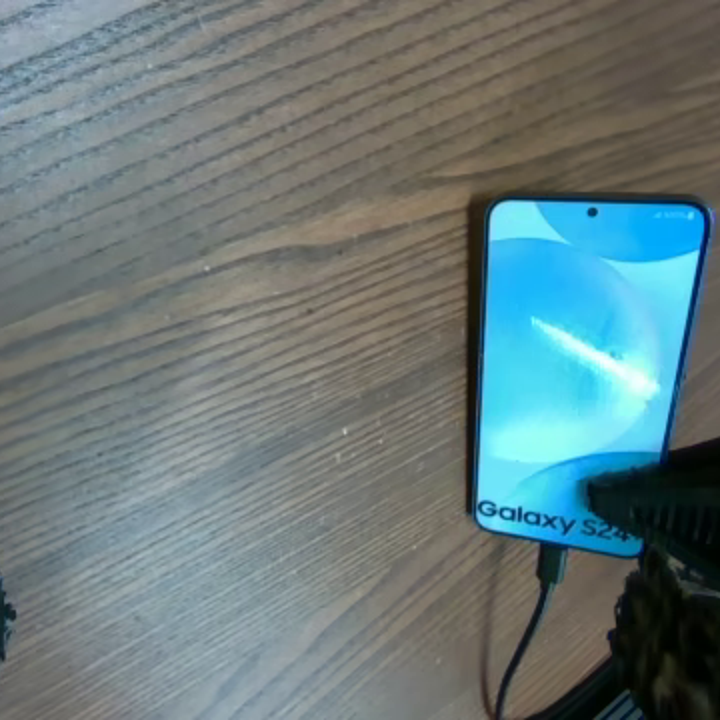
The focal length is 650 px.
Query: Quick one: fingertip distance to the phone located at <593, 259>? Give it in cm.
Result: The gap is 18.5 centimeters.
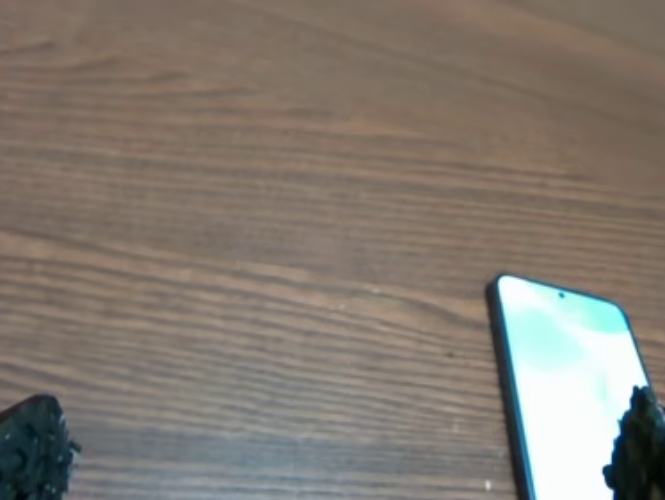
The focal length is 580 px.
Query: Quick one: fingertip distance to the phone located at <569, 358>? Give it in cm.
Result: The gap is 19.1 centimeters.
